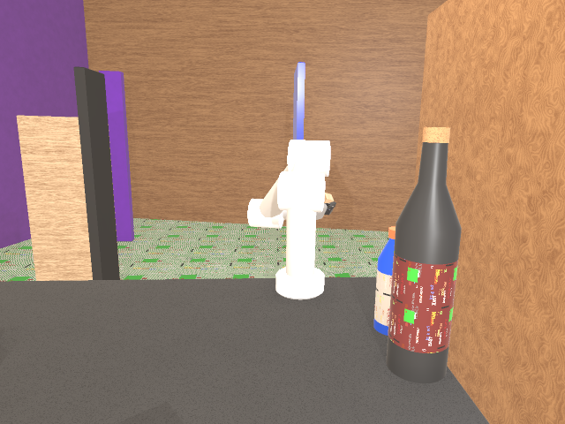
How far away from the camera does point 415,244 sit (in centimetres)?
42.9

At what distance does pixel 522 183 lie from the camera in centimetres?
42.7

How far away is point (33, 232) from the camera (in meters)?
2.175

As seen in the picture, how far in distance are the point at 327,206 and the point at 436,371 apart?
69.2 centimetres

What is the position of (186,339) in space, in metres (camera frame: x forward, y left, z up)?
(0.565, 0.133, -0.180)

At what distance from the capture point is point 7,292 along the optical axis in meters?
0.732

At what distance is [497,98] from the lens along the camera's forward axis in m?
0.478

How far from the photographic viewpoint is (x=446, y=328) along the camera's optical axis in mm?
447

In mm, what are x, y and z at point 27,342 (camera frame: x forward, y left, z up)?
(566, 344, -177)

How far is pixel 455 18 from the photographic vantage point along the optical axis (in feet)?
1.955

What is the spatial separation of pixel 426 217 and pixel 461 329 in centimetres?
25.1

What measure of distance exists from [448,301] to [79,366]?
1.492 feet

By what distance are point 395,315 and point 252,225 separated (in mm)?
546

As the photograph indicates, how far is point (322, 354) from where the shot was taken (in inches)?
20.49

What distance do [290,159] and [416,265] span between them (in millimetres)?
371

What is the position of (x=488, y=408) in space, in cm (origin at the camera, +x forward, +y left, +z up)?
(49.4, -27.3, -26.0)

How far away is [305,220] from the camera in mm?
679
